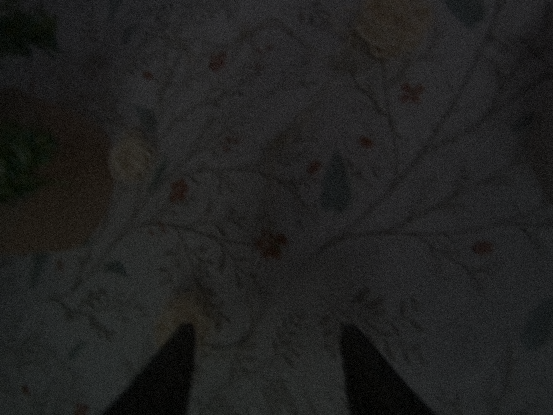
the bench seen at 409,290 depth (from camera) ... 12.3 cm
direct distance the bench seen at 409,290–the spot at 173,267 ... 14.3 cm
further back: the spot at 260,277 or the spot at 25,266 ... the spot at 25,266
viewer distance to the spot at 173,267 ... 16.1 cm
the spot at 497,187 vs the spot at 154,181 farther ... the spot at 154,181
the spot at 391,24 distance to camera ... 12.8 cm
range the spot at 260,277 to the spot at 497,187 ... 12.8 cm
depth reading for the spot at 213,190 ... 15.9 cm
